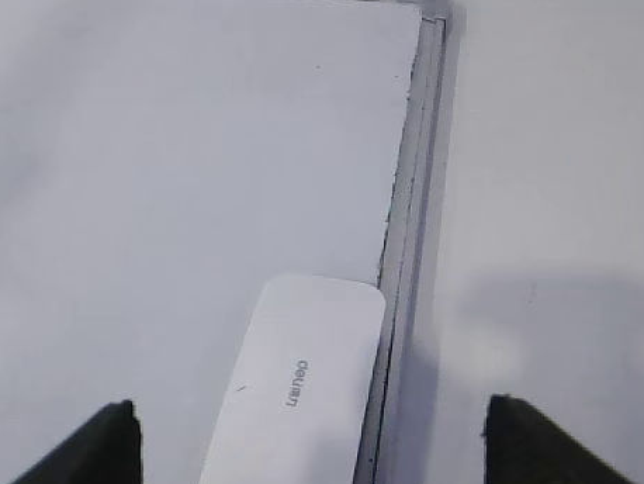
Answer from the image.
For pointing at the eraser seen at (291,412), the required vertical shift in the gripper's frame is down.
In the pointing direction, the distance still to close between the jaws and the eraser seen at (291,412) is 174 mm.
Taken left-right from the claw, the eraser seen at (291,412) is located 5 mm left.
